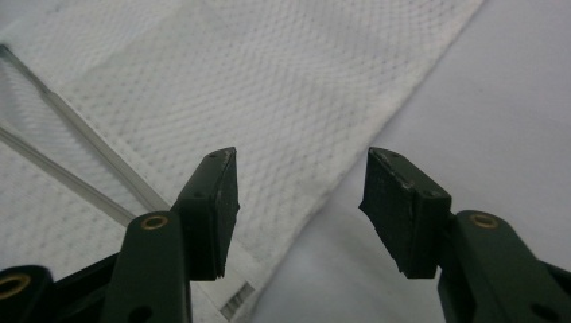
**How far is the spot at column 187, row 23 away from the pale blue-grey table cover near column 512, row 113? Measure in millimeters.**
205 mm.

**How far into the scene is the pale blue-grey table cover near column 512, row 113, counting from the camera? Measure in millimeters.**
148 mm.

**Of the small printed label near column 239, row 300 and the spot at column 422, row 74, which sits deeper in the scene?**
The spot at column 422, row 74.

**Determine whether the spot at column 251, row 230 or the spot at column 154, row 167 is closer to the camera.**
The spot at column 251, row 230.

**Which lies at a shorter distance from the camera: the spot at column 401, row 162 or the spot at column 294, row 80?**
The spot at column 401, row 162.

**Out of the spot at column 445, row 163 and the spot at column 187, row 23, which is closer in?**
The spot at column 445, row 163.

